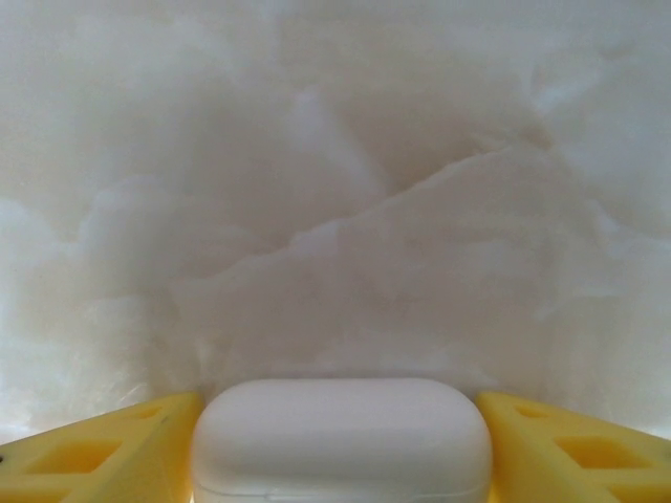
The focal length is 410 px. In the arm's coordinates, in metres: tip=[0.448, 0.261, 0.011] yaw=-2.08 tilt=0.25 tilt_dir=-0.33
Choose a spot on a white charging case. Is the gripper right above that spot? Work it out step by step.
White charging case: pixel (341, 439)
Going straight down, the gripper lands at: (338, 411)
Error right in the picture ≈ 0.001 m
Error up in the picture ≈ 0.007 m (as if seen from straight overhead; perspective puts the point's pixel below the landing spot)
Picture right, in the arm's axes = (cos(yaw), sin(yaw)) = (cos(-2.08), sin(-2.08)) = (-0.487, -0.873)
Picture up, in the arm's axes = (-sin(yaw), cos(yaw)) = (0.873, -0.487)
Move = error right · picture right + error up · picture up = 0.001 · (-0.487, -0.873) + 0.007 · (0.873, -0.487) = (0.006, -0.004) m
New position = tip + move = (0.448, 0.261) + (0.006, -0.004) = (0.454, 0.257) m
Length of the move = √(0.006² + (-0.004)²) = 0.007 m
Lined up (within 0.02 m)? 0.007 < 0.02, so yes
